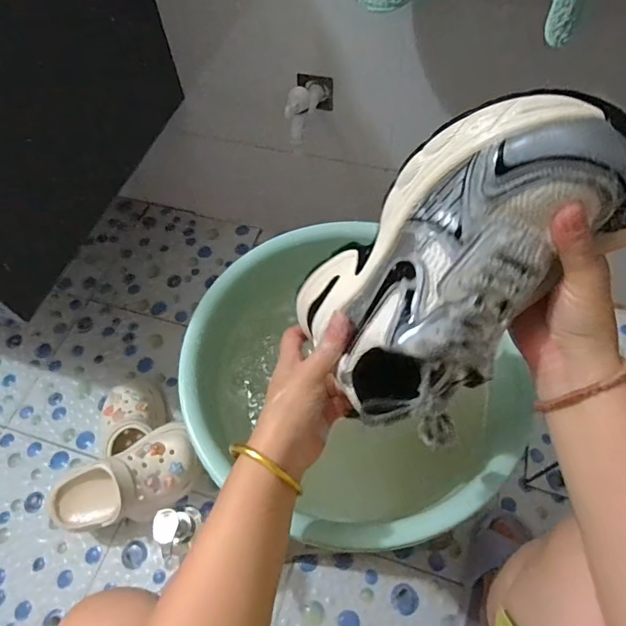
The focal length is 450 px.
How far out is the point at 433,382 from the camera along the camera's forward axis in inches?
10.72

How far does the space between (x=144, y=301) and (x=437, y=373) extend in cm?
83.2

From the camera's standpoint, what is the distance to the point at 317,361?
1.024ft

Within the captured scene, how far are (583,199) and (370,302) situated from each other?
0.438 feet

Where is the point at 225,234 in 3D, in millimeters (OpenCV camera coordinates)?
(-204, -183, 1060)

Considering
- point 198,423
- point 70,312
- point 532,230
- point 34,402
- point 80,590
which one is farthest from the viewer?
point 70,312

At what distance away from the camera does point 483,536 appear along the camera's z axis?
72.2 cm

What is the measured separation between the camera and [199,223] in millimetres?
1075

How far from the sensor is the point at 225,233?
1.062 metres

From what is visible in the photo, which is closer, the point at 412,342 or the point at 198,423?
the point at 412,342

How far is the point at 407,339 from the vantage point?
266 mm

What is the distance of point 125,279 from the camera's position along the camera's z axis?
3.291 feet

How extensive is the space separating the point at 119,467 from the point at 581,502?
22.73 inches

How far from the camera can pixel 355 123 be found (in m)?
0.751

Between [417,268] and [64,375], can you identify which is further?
[64,375]

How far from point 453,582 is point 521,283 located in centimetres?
61.5

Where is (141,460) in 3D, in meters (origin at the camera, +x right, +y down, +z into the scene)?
(-0.250, 0.214, 0.661)

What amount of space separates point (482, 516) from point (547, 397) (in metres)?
0.529

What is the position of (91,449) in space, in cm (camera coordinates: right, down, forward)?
(-40.5, 25.0, 83.1)

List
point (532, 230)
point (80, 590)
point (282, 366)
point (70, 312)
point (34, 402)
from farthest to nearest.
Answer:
point (70, 312) → point (34, 402) → point (80, 590) → point (282, 366) → point (532, 230)

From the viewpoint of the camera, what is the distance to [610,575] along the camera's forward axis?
0.862 feet

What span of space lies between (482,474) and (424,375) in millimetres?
174

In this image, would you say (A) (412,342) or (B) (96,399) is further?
(B) (96,399)
